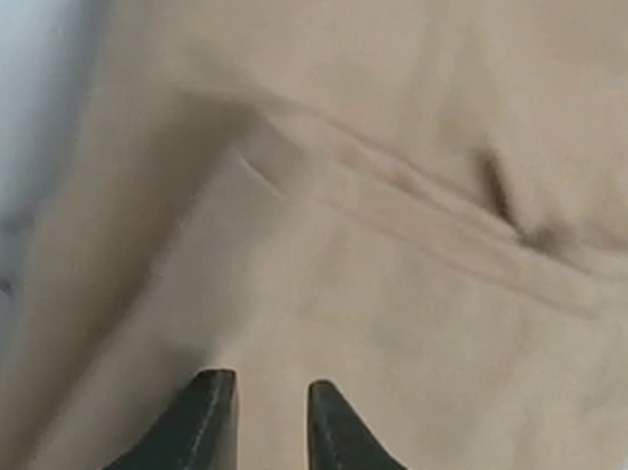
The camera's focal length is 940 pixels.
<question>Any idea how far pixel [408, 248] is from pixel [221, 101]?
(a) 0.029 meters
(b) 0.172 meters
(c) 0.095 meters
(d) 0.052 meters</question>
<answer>(d) 0.052 meters</answer>
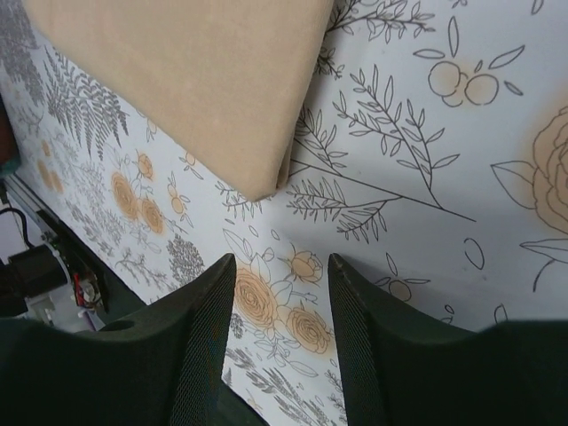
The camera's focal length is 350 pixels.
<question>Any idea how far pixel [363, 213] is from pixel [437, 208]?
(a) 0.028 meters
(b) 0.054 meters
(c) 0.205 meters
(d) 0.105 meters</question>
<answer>(a) 0.028 meters</answer>
